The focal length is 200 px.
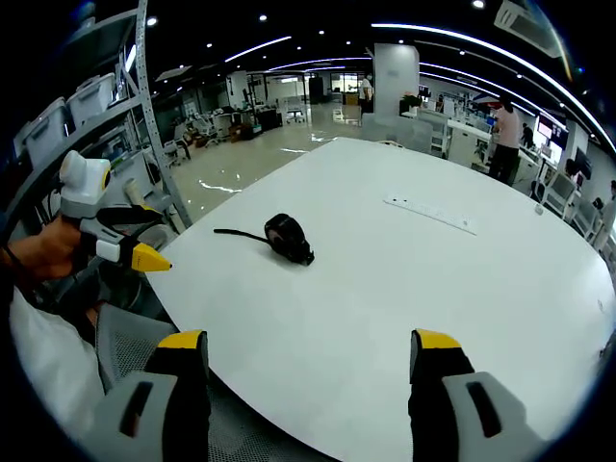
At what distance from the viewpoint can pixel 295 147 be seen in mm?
3445

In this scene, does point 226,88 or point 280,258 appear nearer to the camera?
point 280,258

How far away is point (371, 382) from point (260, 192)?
0.602 metres

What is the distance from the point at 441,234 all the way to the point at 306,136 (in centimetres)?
421.1

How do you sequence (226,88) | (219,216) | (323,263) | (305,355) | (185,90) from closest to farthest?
(305,355) < (323,263) < (219,216) < (185,90) < (226,88)

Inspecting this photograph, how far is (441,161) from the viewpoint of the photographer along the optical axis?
815 millimetres

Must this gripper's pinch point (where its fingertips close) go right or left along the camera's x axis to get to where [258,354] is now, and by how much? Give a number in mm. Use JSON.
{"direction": "left", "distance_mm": 86}

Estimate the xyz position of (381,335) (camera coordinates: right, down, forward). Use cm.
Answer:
(11.0, 15.2, 28.0)

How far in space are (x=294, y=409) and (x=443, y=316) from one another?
0.932 feet

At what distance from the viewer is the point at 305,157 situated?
85.9 cm

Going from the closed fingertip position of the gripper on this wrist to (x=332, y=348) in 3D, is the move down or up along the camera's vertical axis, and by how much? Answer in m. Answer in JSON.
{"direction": "down", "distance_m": 0.104}

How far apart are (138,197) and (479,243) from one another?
4.566 feet

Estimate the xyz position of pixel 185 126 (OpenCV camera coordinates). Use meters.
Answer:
(-3.054, -2.705, 3.699)

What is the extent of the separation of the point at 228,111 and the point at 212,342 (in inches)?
216.76

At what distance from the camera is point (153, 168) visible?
3.012 m

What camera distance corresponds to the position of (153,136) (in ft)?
2.023

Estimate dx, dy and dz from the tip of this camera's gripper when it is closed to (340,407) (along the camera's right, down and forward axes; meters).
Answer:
(0.035, 0.167, 0.078)

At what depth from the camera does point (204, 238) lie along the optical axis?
0.490m

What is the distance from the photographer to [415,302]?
12.42 inches

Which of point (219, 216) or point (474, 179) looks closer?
point (219, 216)

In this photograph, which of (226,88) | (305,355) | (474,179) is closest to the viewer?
(305,355)

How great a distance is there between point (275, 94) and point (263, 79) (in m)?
0.754

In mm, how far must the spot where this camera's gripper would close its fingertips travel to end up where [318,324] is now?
195

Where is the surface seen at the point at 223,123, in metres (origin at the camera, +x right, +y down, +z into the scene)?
(-2.197, -2.872, 4.193)

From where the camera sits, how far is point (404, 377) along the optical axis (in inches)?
8.77

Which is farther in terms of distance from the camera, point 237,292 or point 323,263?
point 323,263

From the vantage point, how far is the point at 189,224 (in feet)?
3.176
